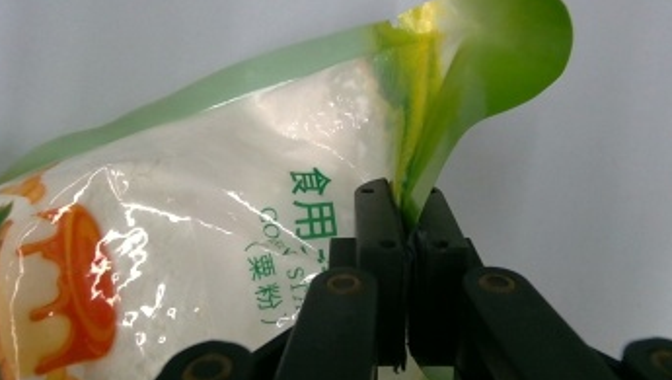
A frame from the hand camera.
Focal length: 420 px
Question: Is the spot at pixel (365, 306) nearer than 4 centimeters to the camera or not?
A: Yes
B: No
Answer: B

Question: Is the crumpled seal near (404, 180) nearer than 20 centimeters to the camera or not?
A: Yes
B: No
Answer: A

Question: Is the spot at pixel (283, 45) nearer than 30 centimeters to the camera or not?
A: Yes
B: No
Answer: A

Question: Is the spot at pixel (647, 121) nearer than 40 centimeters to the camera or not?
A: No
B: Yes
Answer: B

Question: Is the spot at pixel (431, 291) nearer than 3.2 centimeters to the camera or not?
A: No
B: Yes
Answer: A

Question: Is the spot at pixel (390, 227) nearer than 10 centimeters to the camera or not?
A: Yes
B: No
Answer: A

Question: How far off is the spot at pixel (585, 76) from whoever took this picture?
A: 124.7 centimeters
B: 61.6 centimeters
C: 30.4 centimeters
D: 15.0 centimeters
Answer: D

